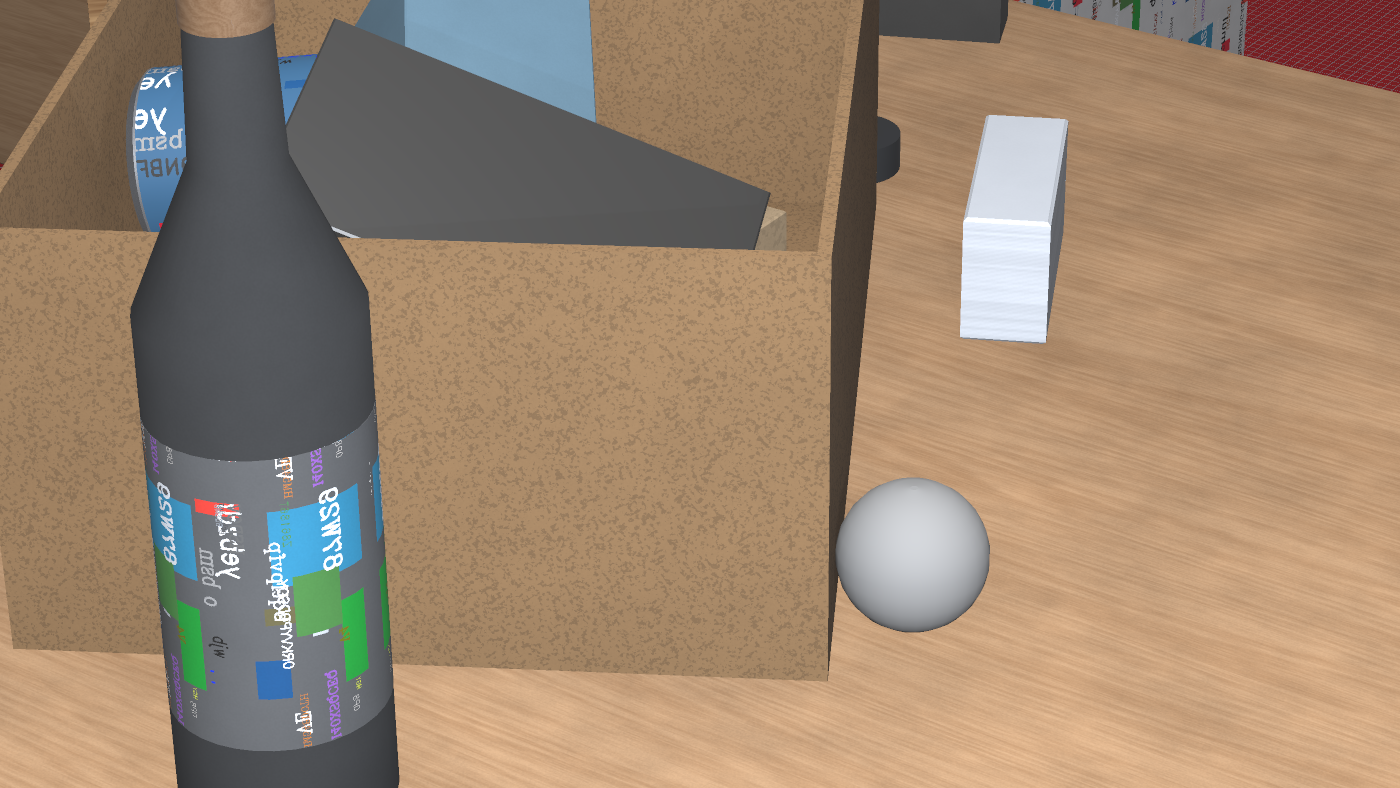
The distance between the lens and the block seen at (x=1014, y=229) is 144 cm.
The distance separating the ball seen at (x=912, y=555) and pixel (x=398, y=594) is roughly 19 cm.
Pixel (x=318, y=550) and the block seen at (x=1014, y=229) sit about 44 cm from each other.
